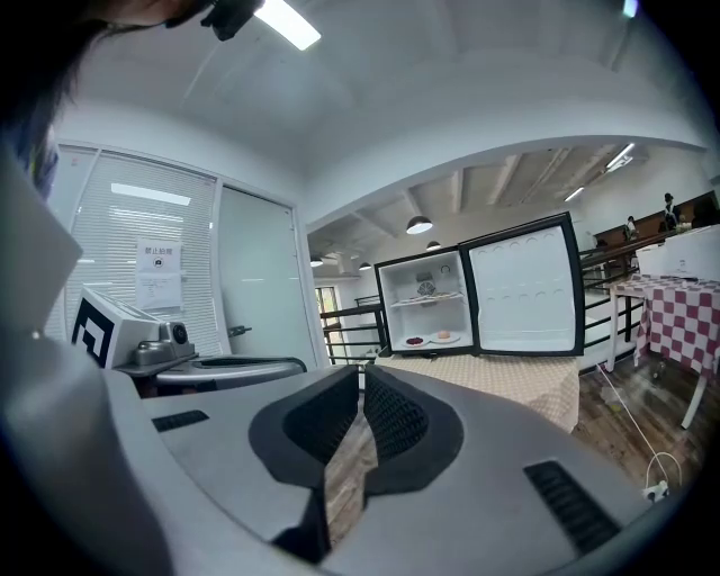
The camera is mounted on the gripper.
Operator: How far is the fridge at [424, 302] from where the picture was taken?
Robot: 2.5 ft.
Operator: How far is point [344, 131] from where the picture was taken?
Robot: 6.2 ft.
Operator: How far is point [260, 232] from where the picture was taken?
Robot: 5.2 ft.
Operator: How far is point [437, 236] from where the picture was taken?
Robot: 16.1 ft.
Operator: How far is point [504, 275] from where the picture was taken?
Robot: 1.6 ft.
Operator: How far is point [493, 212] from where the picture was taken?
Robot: 13.4 ft.
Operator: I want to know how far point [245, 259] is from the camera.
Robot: 4.6 ft.
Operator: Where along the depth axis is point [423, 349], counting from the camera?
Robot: 2.5 ft.
